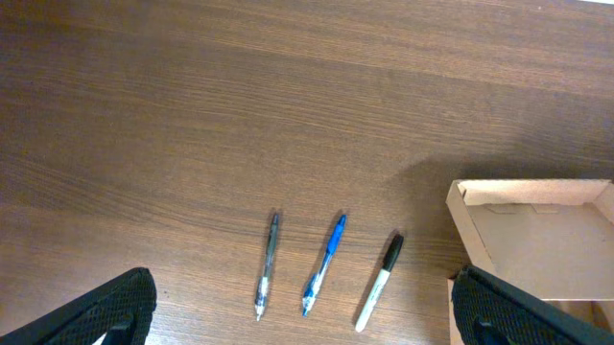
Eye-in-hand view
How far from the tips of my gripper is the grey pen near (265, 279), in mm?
approximately 346 mm
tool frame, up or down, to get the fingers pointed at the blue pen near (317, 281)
down
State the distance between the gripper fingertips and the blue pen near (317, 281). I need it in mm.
approximately 339 mm
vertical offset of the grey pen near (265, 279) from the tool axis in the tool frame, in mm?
241 mm down
